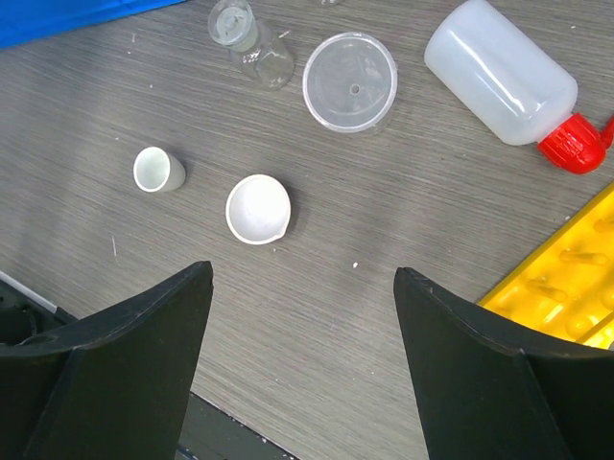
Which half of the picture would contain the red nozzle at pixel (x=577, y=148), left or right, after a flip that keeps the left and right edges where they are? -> right
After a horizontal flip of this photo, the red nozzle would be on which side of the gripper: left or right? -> left
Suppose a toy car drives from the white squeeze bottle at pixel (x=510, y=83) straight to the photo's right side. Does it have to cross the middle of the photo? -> no
